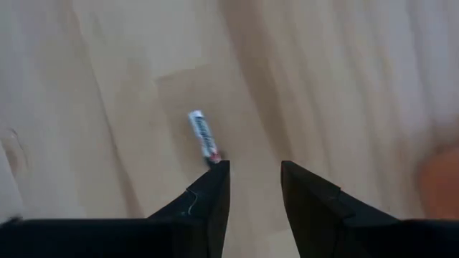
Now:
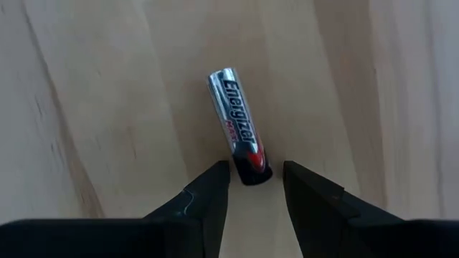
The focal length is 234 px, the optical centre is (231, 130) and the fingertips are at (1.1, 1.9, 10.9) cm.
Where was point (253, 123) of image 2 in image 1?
[212, 136]
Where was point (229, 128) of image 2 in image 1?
[200, 140]
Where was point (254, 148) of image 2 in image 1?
[214, 151]
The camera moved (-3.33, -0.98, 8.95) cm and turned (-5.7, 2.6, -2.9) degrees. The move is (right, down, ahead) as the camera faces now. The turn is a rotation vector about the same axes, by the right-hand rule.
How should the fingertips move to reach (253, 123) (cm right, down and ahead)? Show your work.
Match in image 1: (212, 136)
Lens distortion: small
Corrected for the turn = (212, 136) rotated by (5.7, -2.6, 2.9) degrees = (202, 111)
Disparity in x = 202 − 253 = -51 px
Pixels from centre = 202 − 231 = -29 px
Depth = (focal length × move right − pixels from centre × move ahead) ÷ disparity = (234 × (-3.33) − (-29) × 8.95) ÷ (-51) = (-779.22 − (-259.55)) ÷ (-51) = -519.67 ÷ (-51) = 10.2 cm
Right of the camera = (x − centre x) × depth ÷ focal length = (253 − 231) × 10.2 ÷ 234 = 1.0 cm
Down from the camera = (y − centre y) × depth ÷ focal length = (123 − 130) × 10.2 ÷ 234 = -0.3 cm
From the fingertips = (right, down, depth) − fingertips = (1.0, -0.3, 10.2) − (1.1, 1.9, 10.9) = (-0.1, -2.2, -0.7) cm
Between the fingers? no
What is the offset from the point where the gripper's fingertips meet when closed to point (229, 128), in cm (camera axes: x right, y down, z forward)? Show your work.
Match in image 1: (200, 140)
Lens distortion: small
Corrected for the turn = (200, 140) rotated by (5.7, -2.6, 2.9) degrees = (189, 115)
Disparity in x = 189 − 229 = -40 px
Pixels from centre = 189 − 231 = -42 px
Depth = (focal length × move right − pixels from centre × move ahead) ÷ disparity = (234 × (-3.33) − (-42) × 8.95) ÷ (-40) = (-779.22 − (-375.9)) ÷ (-40) = -403.32 ÷ (-40) = 10.1 cm
Right of the camera = (x − centre x) × depth ÷ focal length = (229 − 231) × 10.1 ÷ 234 = -0.1 cm
Down from the camera = (y − centre y) × depth ÷ focal length = (128 − 130) × 10.1 ÷ 234 = -0.1 cm
From the fingertips = (right, down, depth) − fingertips = (-0.1, -0.1, 10.1) − (1.1, 1.9, 10.9) = (-1.2, -2.0, -0.8) cm
Between the fingers? no
